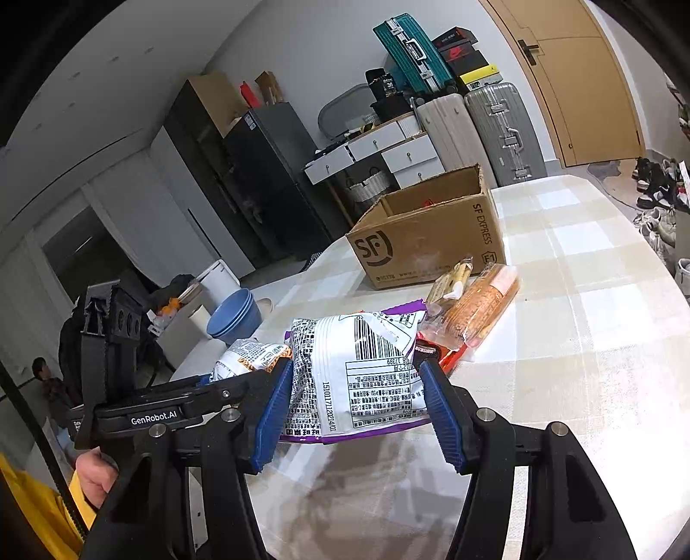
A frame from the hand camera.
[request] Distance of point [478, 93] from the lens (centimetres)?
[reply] 103.9 centimetres
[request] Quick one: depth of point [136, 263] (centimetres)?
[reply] 236.9 centimetres
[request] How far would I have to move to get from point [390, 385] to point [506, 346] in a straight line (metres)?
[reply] 0.163 metres
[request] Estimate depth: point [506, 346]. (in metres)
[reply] 0.211 metres
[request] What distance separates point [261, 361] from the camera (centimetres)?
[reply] 18.6 centimetres
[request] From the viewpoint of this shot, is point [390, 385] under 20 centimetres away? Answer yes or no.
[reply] yes
